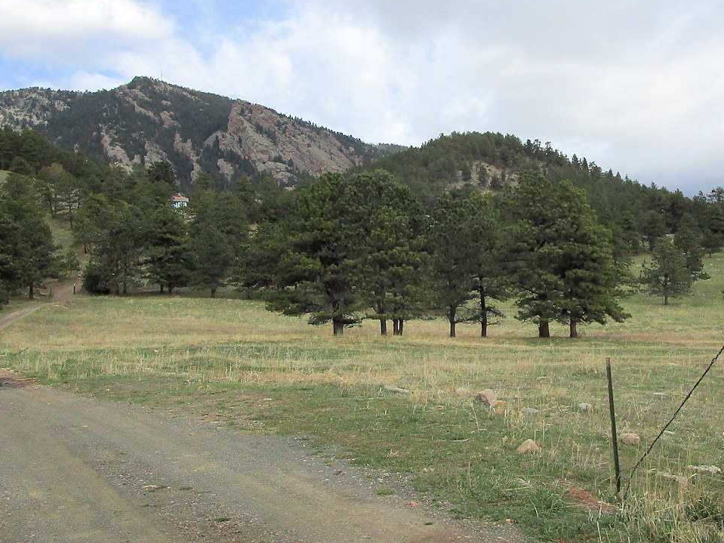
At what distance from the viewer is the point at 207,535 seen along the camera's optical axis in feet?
22.4

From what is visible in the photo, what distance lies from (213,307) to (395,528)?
61396mm

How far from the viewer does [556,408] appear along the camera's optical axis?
12890mm

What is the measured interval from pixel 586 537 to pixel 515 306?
32.4m

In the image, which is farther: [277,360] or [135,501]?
[277,360]

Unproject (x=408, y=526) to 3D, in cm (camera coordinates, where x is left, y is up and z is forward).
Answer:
(-46, -237, 679)

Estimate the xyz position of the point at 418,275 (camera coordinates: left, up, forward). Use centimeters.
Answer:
(-311, -19, 3812)

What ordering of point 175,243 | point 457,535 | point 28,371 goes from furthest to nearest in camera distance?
point 175,243 > point 28,371 > point 457,535

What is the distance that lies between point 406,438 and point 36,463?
5.02 meters

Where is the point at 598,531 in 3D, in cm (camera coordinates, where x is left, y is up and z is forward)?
(-209, -228, 625)

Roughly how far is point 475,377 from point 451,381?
1.24m

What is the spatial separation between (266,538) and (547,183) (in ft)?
111

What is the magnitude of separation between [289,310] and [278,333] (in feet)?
6.49

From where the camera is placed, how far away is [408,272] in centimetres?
3740

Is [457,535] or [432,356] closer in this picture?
[457,535]

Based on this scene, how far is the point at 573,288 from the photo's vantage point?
36468 millimetres

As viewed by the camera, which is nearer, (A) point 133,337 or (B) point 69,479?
(B) point 69,479

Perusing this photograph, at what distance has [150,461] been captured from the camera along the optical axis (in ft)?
32.3

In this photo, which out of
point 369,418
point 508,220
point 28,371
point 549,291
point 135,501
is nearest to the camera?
point 135,501

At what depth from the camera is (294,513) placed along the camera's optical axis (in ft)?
24.2

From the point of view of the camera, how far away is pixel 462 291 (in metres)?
39.0

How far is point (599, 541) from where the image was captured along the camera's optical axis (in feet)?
19.8

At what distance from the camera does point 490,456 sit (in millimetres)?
9139
